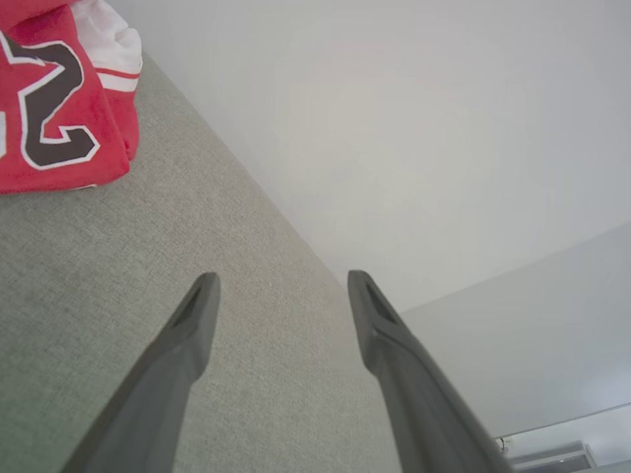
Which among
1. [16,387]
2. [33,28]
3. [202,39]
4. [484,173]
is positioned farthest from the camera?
[484,173]

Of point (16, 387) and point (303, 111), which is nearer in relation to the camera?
point (16, 387)

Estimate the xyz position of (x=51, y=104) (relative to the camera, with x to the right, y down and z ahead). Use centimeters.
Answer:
(-13.4, -6.7, 14.8)

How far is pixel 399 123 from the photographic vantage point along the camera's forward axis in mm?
554

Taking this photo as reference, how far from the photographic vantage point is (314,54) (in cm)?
48.2

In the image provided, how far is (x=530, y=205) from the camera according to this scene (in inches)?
25.61

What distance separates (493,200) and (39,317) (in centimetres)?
70.3

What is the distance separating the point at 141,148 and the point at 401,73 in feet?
1.376

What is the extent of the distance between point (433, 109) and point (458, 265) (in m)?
0.357

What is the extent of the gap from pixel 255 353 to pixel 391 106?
0.457 meters

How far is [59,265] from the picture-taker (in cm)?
15.1

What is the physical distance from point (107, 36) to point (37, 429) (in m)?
0.251

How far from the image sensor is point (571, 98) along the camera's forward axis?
51.8 cm

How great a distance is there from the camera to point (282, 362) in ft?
0.835

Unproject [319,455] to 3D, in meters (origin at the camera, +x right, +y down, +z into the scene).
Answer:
(0.002, 0.165, 0.243)

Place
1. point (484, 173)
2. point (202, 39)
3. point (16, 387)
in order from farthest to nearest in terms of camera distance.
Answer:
1. point (484, 173)
2. point (202, 39)
3. point (16, 387)

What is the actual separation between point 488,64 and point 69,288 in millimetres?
586

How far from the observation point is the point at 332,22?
45.5cm

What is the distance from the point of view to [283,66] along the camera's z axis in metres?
0.491

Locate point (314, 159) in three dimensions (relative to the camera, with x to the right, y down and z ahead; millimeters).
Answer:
(-3, -143, 594)

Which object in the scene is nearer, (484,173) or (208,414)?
(208,414)

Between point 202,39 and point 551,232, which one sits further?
point 551,232

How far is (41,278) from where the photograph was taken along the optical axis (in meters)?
0.142
